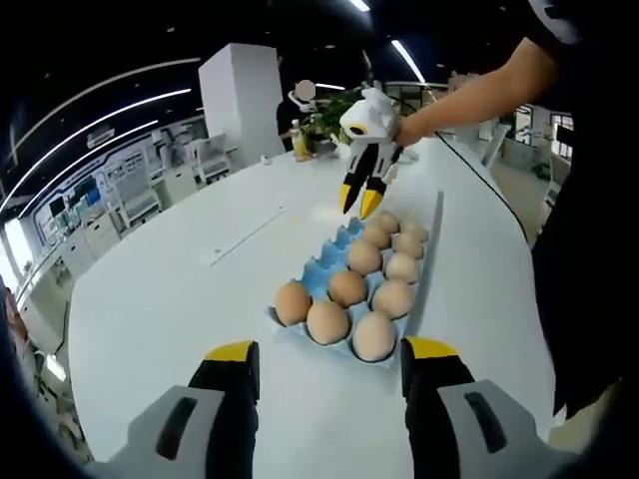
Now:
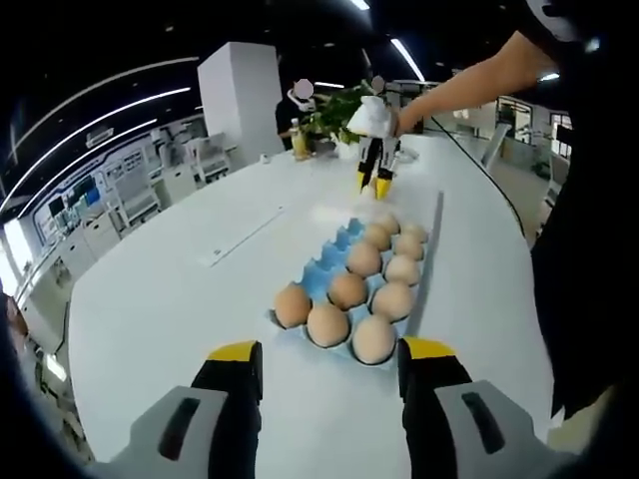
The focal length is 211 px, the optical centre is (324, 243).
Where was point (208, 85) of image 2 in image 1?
[209, 86]
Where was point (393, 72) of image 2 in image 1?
[394, 73]
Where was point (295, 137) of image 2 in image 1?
[295, 138]
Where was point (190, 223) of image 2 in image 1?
[197, 217]
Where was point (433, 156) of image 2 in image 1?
[433, 157]
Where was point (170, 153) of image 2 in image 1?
[171, 154]
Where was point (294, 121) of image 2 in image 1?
[294, 122]
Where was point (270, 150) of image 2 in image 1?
[270, 151]
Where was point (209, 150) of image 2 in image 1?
[209, 151]
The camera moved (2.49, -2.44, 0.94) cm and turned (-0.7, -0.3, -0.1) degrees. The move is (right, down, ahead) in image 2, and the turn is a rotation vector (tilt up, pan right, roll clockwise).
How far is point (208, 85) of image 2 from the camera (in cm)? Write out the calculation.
Same point in image 1: (209, 86)
Lens distortion: too large to triangulate
Depth ≈ 237.3 cm
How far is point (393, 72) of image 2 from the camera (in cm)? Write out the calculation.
Same point in image 1: (394, 73)
Lens distortion: too large to triangulate
Depth ≈ 374.1 cm
